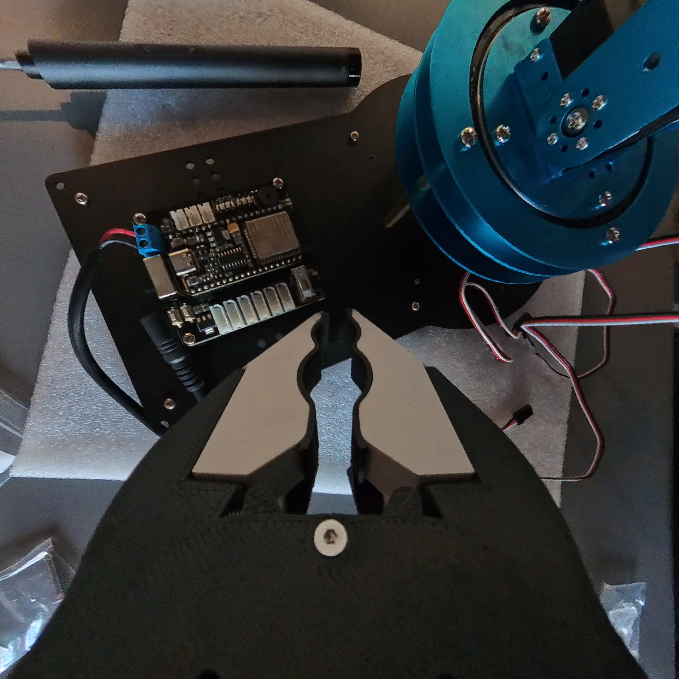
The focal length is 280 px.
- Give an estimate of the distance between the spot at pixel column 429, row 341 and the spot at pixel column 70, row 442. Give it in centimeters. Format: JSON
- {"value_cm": 19.5}
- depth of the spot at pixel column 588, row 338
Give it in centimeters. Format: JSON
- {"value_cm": 21.3}
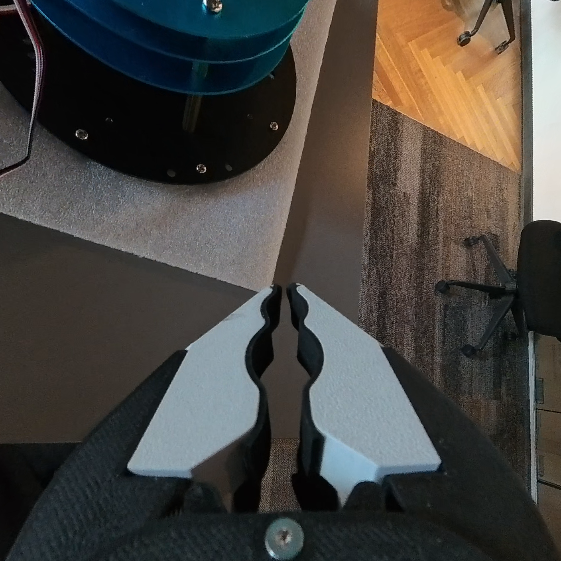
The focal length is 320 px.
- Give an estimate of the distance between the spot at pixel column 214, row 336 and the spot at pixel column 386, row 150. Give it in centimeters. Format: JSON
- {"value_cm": 183.1}
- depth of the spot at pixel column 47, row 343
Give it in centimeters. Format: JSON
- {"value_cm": 15.1}
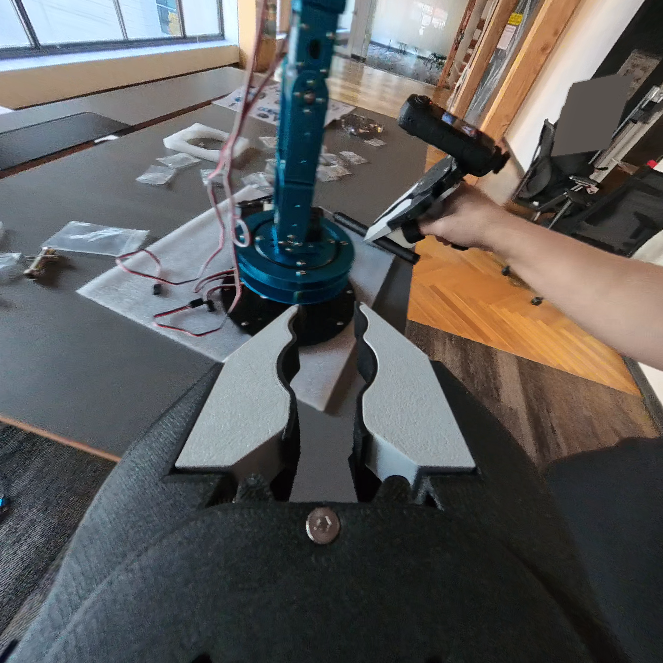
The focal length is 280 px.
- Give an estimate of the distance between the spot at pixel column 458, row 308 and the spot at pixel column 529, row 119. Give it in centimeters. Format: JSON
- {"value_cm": 480.8}
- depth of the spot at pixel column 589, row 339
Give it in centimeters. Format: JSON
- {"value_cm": 214.5}
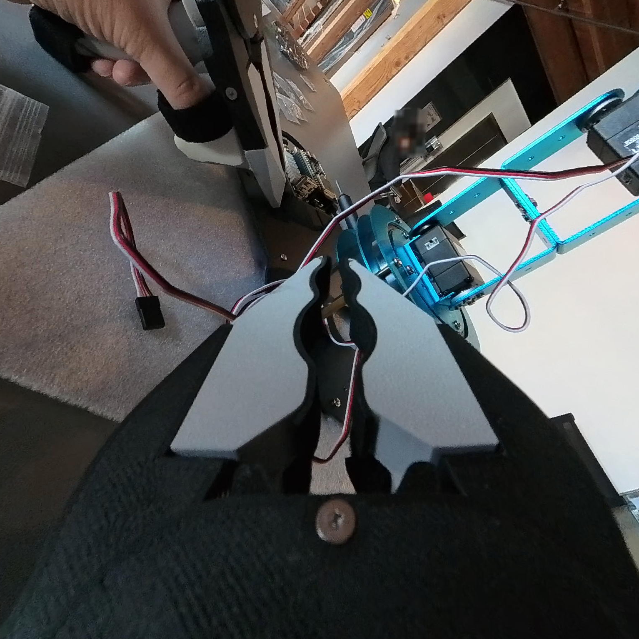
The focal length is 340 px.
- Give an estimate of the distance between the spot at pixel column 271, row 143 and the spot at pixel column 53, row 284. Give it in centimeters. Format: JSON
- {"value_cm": 14.0}
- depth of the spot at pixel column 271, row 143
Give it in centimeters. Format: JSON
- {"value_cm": 20.2}
